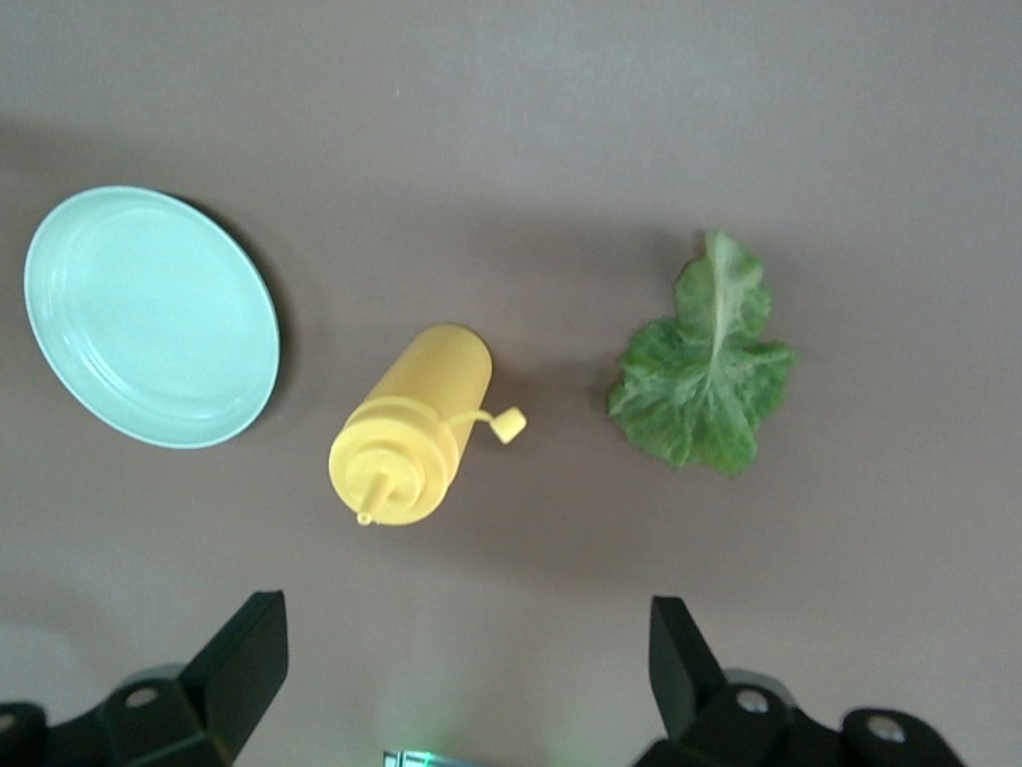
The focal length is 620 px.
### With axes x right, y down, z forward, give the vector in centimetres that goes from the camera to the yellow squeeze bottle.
(-5.0, 1.9, 30.4)

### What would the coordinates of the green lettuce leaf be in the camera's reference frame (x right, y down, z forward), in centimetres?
(12.7, -0.6, 42.0)

